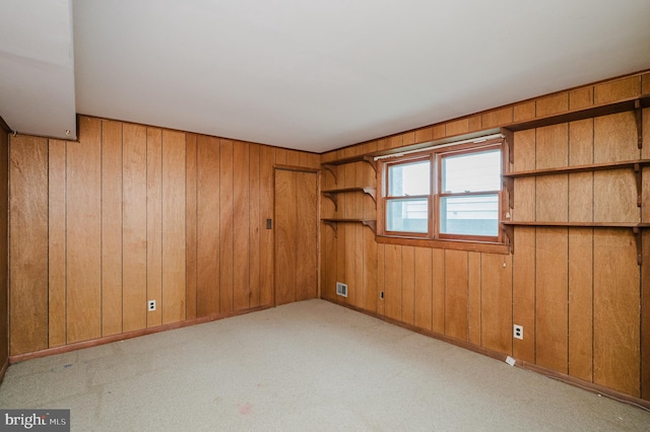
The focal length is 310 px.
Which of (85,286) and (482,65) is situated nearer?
(482,65)

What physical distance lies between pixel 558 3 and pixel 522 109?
138cm

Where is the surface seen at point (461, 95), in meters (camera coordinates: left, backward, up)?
(-1.16, -2.61, 1.02)

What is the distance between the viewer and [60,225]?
3000mm

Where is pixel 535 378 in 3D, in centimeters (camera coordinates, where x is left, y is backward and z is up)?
(-172, -251, -133)

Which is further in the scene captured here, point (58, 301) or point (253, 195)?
point (253, 195)

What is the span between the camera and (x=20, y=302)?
2822mm

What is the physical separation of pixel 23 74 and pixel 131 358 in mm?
2398

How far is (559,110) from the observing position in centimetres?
249

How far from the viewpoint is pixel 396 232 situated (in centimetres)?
392

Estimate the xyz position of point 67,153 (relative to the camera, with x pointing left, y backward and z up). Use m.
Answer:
(2.54, -3.04, 0.62)

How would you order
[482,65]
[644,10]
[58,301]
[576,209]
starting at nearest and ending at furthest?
[644,10] < [482,65] < [576,209] < [58,301]

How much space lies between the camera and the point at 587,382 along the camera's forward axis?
7.79 feet

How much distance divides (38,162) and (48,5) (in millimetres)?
2476

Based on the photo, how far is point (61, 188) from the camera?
3010 millimetres

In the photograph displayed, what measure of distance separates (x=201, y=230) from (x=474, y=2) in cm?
348

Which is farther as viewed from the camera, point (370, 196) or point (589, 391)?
point (370, 196)

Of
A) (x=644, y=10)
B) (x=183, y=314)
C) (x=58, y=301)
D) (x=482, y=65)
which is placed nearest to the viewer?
(x=644, y=10)

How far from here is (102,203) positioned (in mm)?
3207

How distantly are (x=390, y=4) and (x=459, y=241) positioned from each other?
2399 millimetres

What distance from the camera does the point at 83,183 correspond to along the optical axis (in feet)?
10.2

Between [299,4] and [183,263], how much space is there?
3146mm

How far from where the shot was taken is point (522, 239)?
277 centimetres
